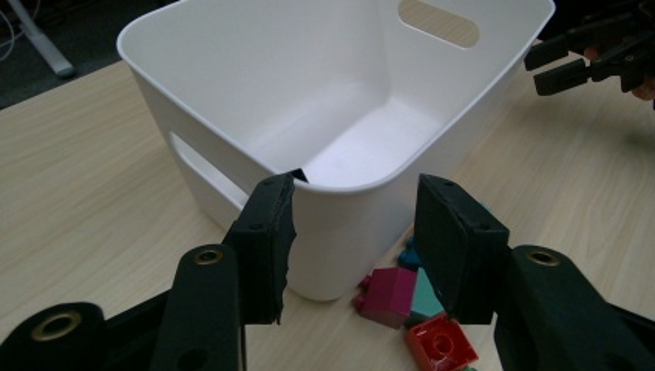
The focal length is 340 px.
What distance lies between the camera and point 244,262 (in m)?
0.075

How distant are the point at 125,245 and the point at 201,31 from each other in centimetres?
17.4

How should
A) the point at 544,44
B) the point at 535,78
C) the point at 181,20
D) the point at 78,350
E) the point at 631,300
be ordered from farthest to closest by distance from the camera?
the point at 544,44 > the point at 535,78 > the point at 631,300 > the point at 181,20 > the point at 78,350

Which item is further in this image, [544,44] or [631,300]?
[544,44]

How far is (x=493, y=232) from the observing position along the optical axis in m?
0.071

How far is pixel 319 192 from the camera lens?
0.353 ft

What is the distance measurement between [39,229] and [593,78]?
0.492 meters

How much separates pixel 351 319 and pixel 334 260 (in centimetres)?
8.5

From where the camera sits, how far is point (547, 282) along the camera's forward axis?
6.1 centimetres

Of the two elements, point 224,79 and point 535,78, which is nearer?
point 224,79

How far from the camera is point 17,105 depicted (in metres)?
0.362

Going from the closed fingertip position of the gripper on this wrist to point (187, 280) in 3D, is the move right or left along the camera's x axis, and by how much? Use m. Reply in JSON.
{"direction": "left", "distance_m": 0.036}

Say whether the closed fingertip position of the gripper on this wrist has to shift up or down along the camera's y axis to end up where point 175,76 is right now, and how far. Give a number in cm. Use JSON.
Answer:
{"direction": "up", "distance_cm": 8.2}

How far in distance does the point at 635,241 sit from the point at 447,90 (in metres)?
0.212

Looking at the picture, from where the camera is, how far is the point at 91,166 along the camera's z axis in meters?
0.313

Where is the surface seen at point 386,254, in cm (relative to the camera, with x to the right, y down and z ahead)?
(4.8, 5.5, 27.1)

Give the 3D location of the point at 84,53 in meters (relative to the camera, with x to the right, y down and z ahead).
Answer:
(-1.132, -0.617, 1.548)

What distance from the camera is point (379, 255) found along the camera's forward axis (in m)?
0.238

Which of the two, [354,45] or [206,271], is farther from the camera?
[354,45]

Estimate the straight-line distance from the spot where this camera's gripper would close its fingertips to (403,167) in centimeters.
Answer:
2.4

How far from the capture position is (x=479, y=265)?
0.240 ft

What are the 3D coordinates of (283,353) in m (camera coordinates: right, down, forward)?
(-0.029, 0.112, 0.224)

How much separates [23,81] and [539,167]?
185.0 cm

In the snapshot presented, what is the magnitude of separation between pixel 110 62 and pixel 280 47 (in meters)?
1.593

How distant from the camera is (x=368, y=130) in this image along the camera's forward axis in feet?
1.156

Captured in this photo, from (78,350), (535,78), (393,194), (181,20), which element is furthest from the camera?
(535,78)

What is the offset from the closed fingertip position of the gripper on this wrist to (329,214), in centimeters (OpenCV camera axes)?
(-0.9, 0.4, 1.8)
